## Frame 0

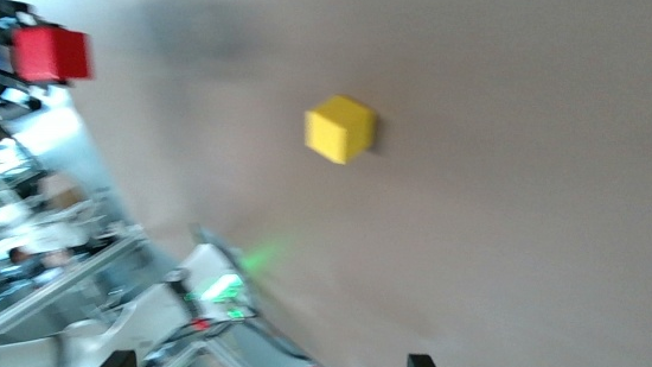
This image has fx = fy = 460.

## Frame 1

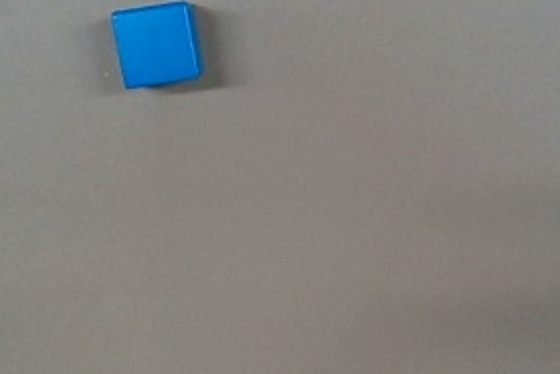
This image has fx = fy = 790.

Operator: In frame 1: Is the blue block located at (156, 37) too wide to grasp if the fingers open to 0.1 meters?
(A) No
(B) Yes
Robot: A
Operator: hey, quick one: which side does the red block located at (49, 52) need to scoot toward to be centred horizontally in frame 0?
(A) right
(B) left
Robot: A
